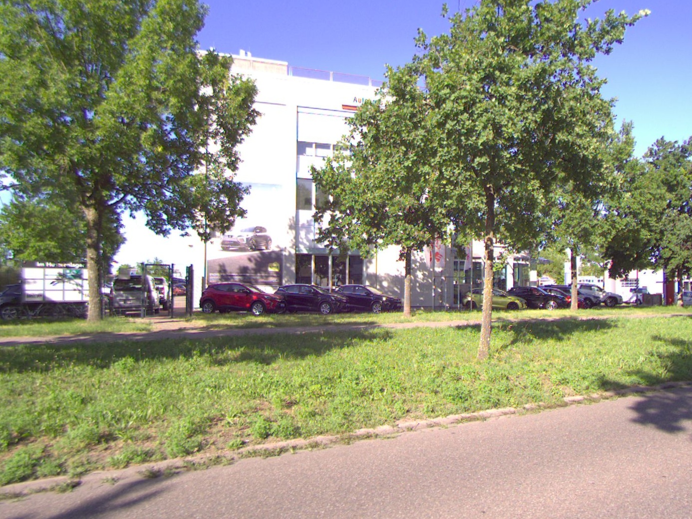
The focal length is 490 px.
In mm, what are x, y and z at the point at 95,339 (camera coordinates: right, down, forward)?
(-5455, 1699, 10953)

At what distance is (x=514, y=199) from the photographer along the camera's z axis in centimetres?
1017

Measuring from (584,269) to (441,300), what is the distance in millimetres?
33840

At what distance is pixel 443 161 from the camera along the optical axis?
8.65 meters

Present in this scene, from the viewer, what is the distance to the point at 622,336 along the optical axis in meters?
12.8

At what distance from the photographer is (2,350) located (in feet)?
31.9

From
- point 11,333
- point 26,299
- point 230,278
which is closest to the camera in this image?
point 11,333

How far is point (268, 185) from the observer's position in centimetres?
2894

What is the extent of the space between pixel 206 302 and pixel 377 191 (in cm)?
1601

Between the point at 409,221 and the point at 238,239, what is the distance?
11619 millimetres

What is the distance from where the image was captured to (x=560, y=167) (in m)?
11.2

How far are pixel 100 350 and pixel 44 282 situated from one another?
10.2 metres

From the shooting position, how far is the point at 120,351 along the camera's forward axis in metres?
9.64

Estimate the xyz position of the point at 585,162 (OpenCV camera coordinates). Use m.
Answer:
(5.40, -2.10, 10.86)

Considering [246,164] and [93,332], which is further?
[246,164]

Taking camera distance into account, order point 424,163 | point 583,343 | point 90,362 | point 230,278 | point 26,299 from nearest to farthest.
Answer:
point 90,362, point 424,163, point 583,343, point 26,299, point 230,278

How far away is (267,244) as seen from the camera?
94.4ft

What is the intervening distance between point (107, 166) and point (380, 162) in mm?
8809

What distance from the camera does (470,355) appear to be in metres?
10.0

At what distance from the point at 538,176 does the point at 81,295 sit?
1633 centimetres

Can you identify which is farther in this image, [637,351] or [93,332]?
[93,332]

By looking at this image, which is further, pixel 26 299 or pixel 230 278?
pixel 230 278

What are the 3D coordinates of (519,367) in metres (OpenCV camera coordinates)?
(3.06, 1.83, 8.45)
